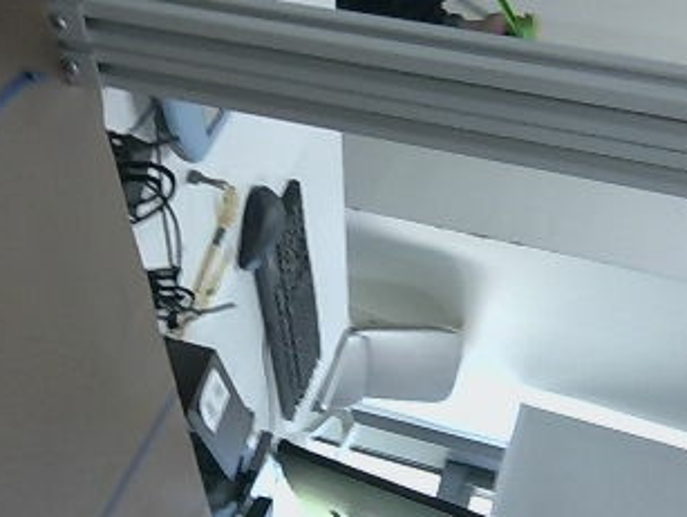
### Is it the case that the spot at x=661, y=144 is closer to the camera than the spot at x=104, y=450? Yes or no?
yes

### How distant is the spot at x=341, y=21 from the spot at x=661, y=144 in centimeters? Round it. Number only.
18

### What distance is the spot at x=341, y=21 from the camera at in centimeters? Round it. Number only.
55

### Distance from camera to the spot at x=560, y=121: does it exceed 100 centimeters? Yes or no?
no

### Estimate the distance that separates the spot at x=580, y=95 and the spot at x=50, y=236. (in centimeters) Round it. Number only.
30

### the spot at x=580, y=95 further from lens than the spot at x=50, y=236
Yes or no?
no

